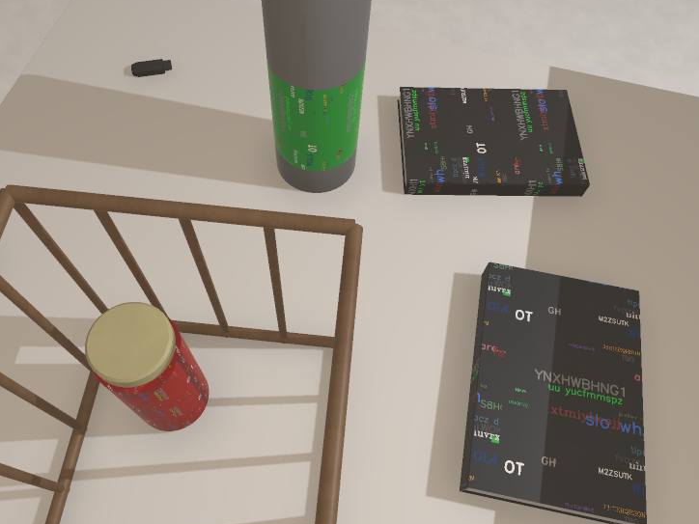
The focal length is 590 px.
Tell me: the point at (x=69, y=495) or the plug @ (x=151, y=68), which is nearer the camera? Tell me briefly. the point at (x=69, y=495)
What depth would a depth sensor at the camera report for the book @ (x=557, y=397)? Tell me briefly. Roughly 52.3 centimetres from the viewpoint.
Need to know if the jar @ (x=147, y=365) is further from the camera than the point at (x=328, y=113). Nope
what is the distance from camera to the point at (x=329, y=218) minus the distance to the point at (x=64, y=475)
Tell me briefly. -12.0 centimetres, approximately.
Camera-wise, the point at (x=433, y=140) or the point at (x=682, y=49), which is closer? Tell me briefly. The point at (x=433, y=140) is closer to the camera.
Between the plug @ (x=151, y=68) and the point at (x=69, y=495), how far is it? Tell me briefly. ~47.3 centimetres
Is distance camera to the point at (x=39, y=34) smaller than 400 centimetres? Yep
